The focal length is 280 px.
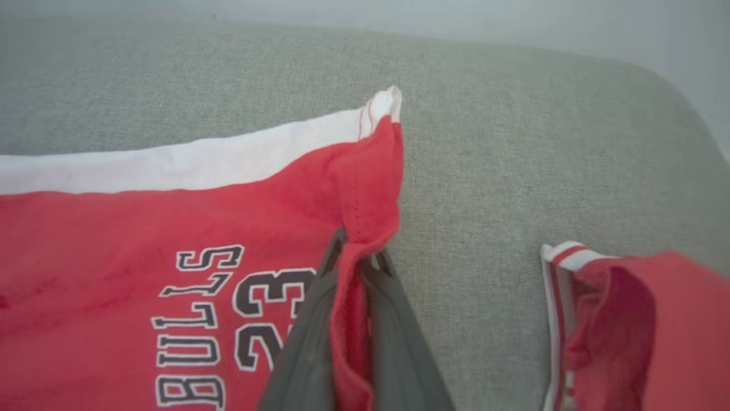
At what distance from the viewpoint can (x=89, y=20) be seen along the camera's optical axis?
22.0cm

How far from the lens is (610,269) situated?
106mm

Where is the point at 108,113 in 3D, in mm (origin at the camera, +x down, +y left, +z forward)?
(-73, 167, 176)

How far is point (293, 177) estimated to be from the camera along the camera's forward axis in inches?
5.42

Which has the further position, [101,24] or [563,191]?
[101,24]

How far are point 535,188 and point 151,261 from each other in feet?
0.700

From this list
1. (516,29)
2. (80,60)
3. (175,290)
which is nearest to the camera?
(175,290)

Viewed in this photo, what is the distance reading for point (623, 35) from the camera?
1.130ft

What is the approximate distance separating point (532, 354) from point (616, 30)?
442 mm

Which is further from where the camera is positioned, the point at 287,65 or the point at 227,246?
the point at 287,65

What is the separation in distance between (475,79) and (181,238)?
220 mm

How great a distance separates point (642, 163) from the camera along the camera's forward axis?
0.194 meters

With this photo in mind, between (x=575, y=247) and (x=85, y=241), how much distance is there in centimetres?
23.7

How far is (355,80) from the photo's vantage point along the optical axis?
0.198 m

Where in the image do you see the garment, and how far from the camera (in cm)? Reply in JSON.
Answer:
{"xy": [142, 228], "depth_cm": 13.4}

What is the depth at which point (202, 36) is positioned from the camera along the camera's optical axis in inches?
8.44

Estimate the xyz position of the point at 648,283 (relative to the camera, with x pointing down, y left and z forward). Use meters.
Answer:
(0.020, -0.100, 0.095)

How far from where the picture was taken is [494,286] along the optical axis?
14.7cm
